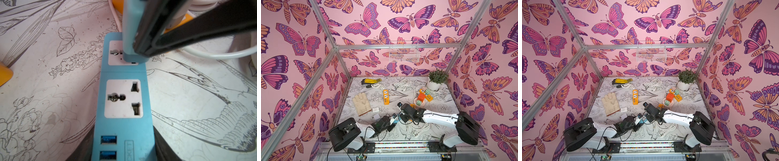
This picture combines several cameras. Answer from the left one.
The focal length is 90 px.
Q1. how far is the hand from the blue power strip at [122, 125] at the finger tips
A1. I'd put it at 3.0 cm.

